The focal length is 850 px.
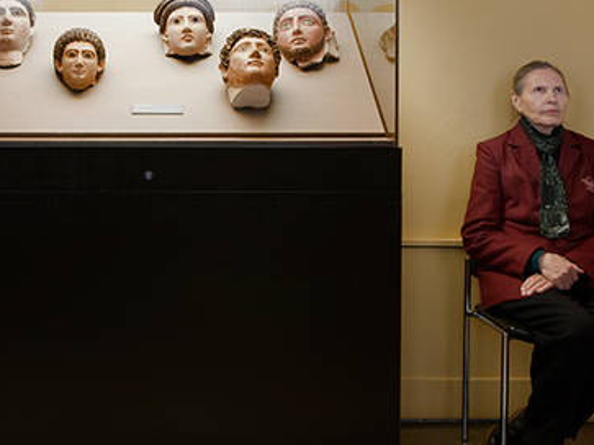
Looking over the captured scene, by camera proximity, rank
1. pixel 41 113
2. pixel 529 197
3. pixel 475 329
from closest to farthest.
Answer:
pixel 41 113, pixel 529 197, pixel 475 329

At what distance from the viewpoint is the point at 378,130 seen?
2531mm

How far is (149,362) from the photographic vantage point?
248 cm

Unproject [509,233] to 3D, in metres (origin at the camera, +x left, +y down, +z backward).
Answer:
(-0.72, 0.04, -2.95)

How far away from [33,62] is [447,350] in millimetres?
1944

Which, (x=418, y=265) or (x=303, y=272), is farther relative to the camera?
(x=418, y=265)

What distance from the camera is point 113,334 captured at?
2.47 meters

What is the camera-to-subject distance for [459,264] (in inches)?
136

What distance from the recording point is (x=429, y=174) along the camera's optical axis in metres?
3.44

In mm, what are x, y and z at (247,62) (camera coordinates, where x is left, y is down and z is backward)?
(143, -463, -2471)

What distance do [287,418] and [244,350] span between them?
0.24 meters

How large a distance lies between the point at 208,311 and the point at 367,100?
0.79m

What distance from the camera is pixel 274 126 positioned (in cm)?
250

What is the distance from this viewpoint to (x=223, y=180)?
244 cm

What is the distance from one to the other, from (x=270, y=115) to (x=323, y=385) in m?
0.81

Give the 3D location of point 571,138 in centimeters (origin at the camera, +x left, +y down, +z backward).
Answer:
(-96, -30, -307)

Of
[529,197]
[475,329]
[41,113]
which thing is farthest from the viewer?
[475,329]

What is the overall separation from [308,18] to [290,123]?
396 mm

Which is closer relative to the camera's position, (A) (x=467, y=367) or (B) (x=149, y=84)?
(B) (x=149, y=84)

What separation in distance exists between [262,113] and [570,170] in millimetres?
1154

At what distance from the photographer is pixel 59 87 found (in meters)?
2.53

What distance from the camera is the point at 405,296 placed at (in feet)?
11.3
